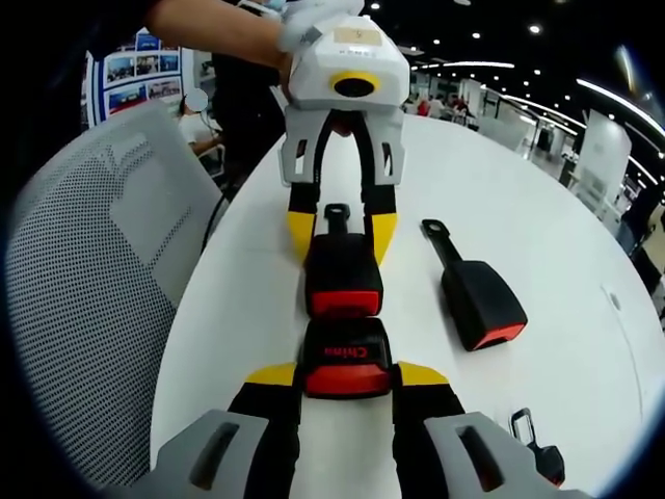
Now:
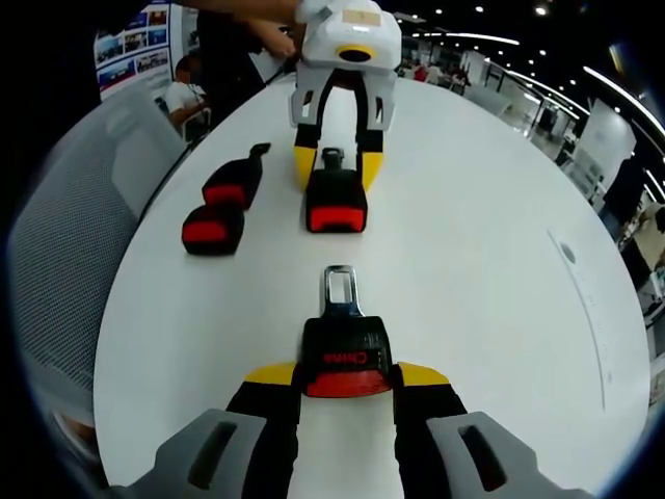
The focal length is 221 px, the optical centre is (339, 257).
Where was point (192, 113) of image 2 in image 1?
[206, 149]
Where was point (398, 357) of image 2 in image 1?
[540, 443]
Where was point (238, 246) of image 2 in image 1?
hidden
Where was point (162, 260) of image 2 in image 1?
hidden
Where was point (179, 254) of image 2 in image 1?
hidden
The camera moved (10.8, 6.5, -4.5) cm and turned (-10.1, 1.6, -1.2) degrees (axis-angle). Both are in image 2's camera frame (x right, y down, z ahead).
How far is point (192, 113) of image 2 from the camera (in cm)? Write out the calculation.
In image 1: (206, 149)
Lens distortion: too large to triangulate
Estimated depth ≈ 108.5 cm
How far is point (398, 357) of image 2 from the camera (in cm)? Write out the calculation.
In image 1: (540, 443)
Lens distortion: too large to triangulate
Estimated depth ≈ 13.3 cm
